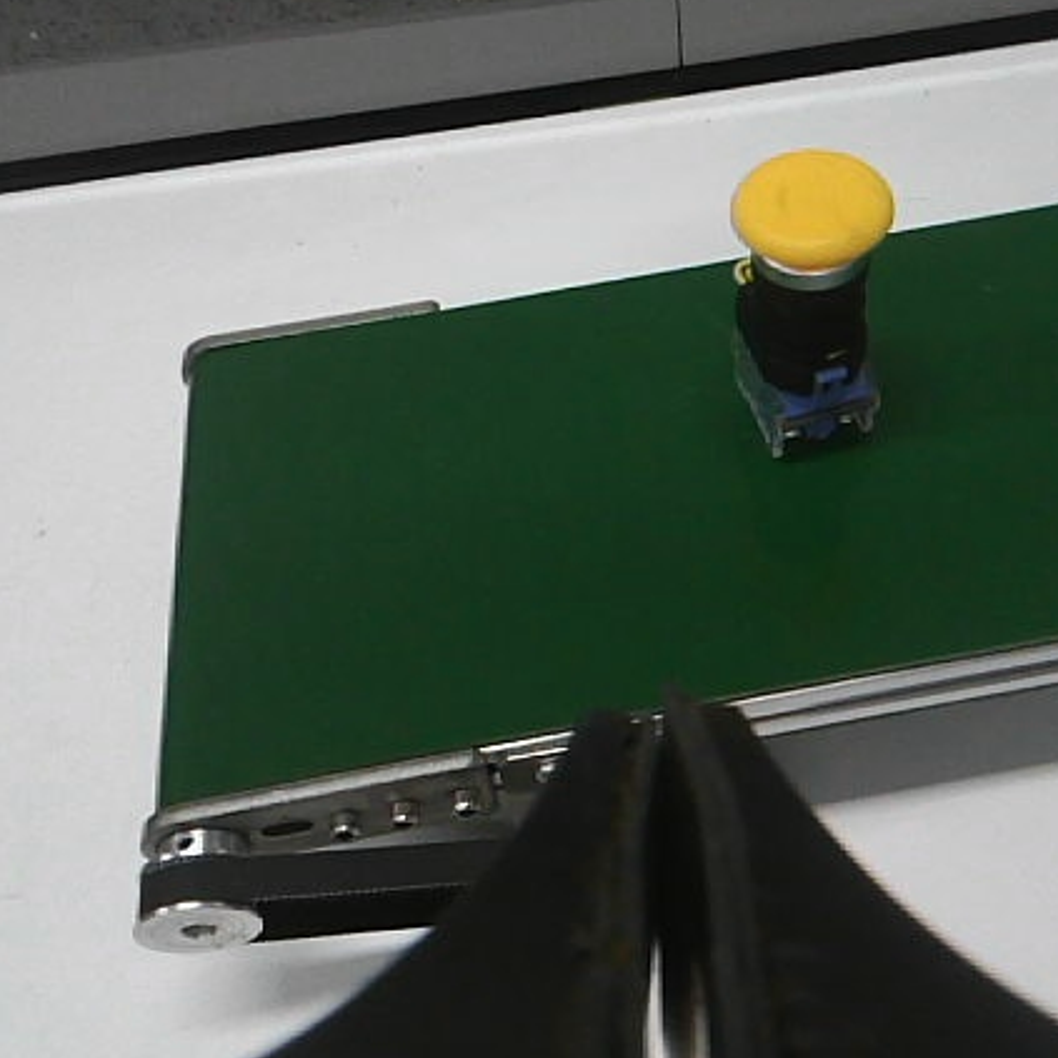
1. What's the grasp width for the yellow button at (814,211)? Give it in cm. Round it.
4 cm
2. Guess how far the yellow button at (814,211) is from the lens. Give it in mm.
279 mm
